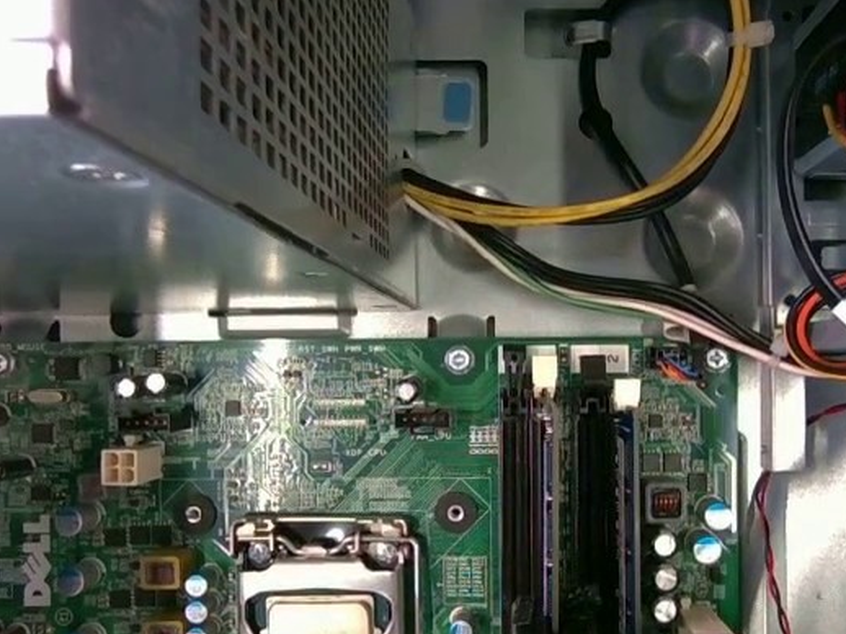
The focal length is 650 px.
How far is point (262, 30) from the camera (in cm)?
7.7
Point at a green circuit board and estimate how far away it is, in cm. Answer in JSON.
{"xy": [288, 427], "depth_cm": 18.4}
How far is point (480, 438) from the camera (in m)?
0.18
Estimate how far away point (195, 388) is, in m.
0.18
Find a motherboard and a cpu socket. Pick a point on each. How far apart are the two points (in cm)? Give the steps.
Motherboard: pixel (244, 526), depth ≈ 18.2 cm
Cpu socket: pixel (327, 616), depth ≈ 17.8 cm
Gap in the image plane ≈ 3.4 cm
Depth gap = 18.2 − 17.8 = 0.4 cm
Distance = √(gap in the image plane² + depth gap²) = √(3.4² + 0.4²) = 3.4 cm
